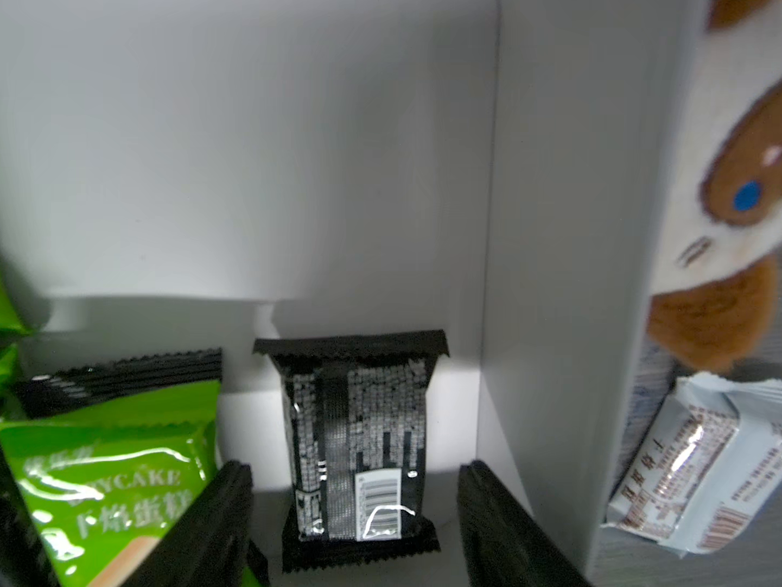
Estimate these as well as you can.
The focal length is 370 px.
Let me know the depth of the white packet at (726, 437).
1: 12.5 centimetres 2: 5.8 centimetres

1: 12.5 centimetres

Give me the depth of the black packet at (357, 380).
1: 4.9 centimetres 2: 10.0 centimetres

2: 10.0 centimetres

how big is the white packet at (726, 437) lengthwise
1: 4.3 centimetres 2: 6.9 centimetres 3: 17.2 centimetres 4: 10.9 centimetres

2: 6.9 centimetres

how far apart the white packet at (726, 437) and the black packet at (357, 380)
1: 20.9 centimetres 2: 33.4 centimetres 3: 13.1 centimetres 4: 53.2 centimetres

3: 13.1 centimetres

